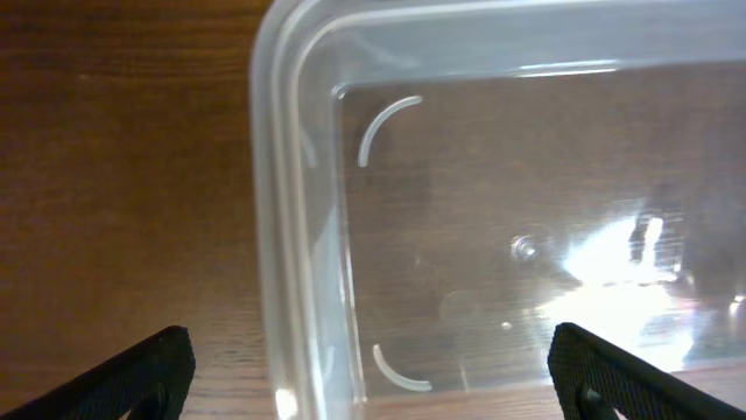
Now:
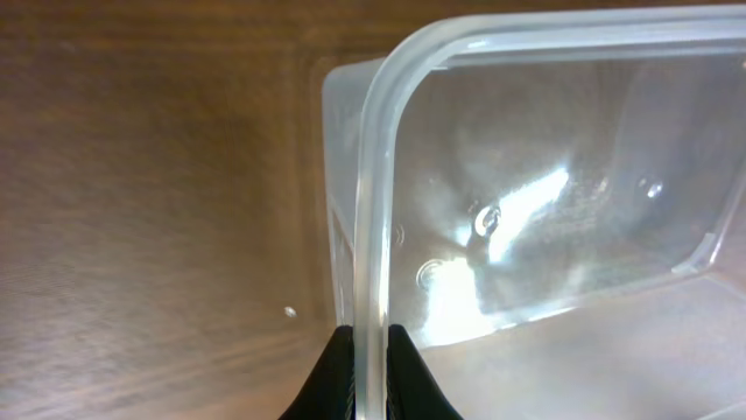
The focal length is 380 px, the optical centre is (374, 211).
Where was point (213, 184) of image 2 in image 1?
[702, 166]
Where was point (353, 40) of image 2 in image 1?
out of view
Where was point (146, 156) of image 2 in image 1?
[662, 136]
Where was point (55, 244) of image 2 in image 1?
[572, 207]
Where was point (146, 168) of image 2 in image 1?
[658, 147]
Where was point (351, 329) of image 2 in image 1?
on the gripper
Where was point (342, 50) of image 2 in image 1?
out of view
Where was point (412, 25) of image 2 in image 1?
out of view
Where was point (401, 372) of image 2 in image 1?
on the gripper
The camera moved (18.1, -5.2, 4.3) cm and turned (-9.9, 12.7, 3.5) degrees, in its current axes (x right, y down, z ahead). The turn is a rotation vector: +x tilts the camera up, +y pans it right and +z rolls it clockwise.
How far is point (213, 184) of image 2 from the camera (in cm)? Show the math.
Match in image 1: (702, 166)
Lens distortion: small
Corrected for the turn = (702, 166) rotated by (9.9, -12.7, -3.5) degrees = (581, 93)
Disparity in x = 581 - 213 = 368 px
Pixels from centre = 581 - 374 = 207 px
Depth = (focal length * move right - pixels from centre * move ahead) / disparity = (380 * 18.1 - 207 * 4.3) / 368 = (6878 - 890.1) / 368 = 5987.9 / 368 = 16.3 cm
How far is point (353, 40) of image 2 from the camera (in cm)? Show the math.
Match in image 1: out of view, so can't triangulate
Depth by eye ≈ 15.5 cm
